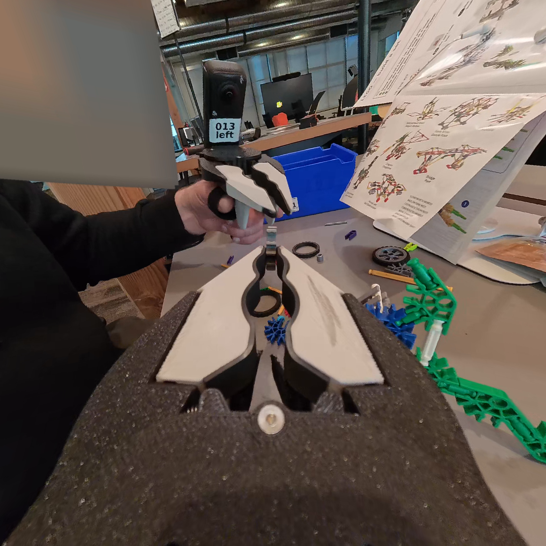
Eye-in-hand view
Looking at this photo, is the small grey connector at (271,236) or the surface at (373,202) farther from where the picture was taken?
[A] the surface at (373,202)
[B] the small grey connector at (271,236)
[A]
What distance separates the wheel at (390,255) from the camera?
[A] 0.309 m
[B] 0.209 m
[A]
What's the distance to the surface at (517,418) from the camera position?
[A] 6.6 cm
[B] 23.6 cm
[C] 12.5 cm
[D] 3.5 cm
[C]
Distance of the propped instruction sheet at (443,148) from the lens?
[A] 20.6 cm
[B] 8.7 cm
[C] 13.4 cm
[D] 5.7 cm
[A]
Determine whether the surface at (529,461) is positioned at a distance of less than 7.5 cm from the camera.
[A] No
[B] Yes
[A]
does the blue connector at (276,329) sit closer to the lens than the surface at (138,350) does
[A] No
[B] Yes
[A]
